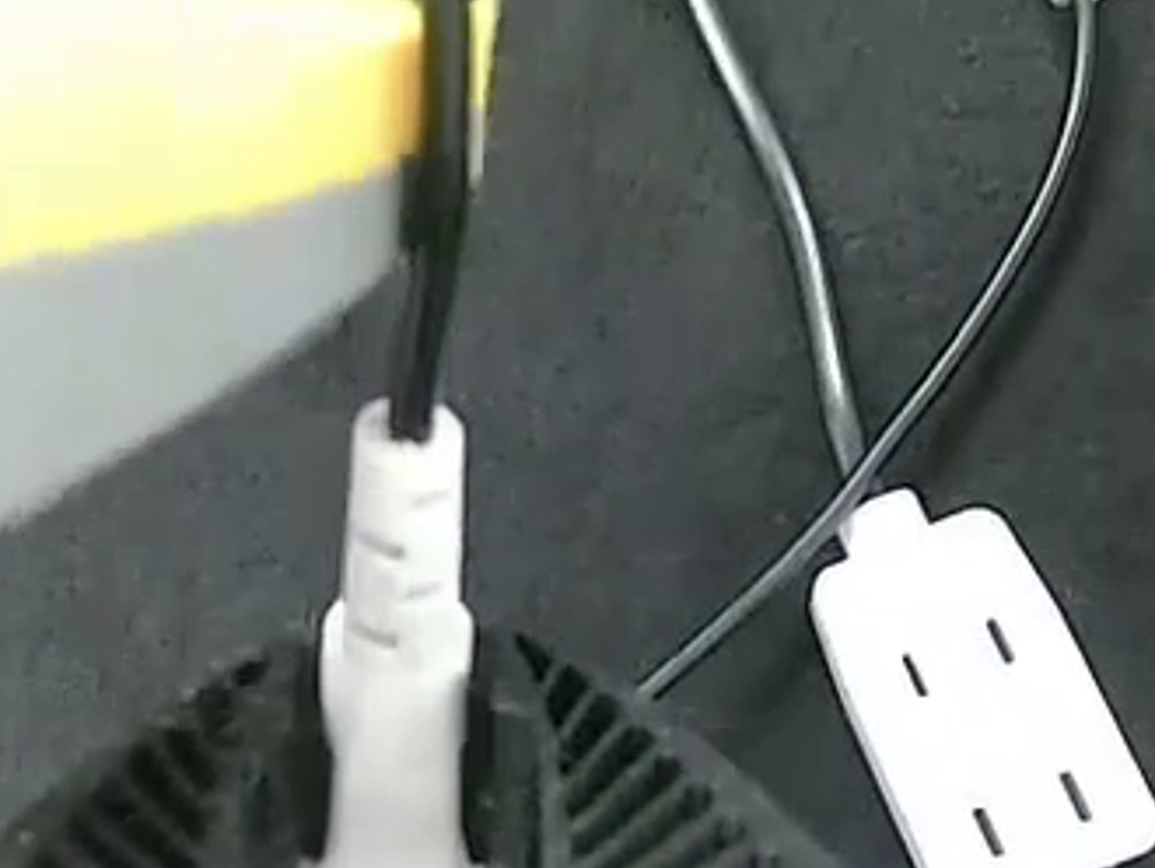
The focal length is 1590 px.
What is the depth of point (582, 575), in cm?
23.9
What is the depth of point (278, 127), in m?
0.08
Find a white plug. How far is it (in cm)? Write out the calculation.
Location: (995, 750)
Opposite edges: (865, 748), (1076, 645)
Apparent span = √((1076 - 865)² + (748 - 645)²) = 235 px
Physical span ≈ 3.0 cm
Depth = focal length · physical span / apparent span = 1590 · 3.0 / 235 = 20.3 cm
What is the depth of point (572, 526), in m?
0.24
